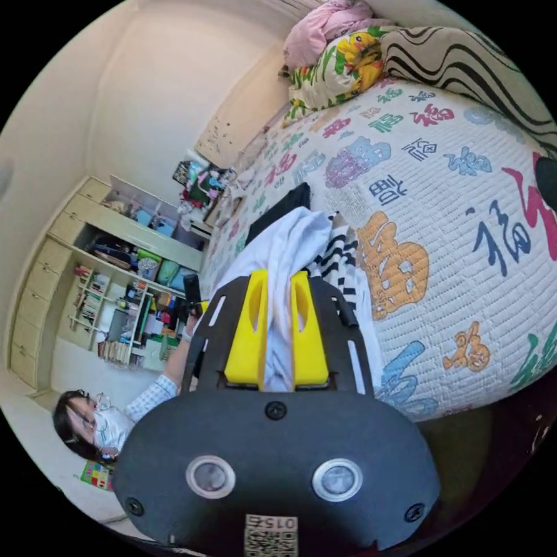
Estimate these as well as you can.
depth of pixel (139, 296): 2.17 m.
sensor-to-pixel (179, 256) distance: 2.62 m.
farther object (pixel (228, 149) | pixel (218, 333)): Pixel (228, 149).
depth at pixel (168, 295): 2.34 m.
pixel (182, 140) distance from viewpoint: 1.58 m.
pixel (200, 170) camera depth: 1.75 m.
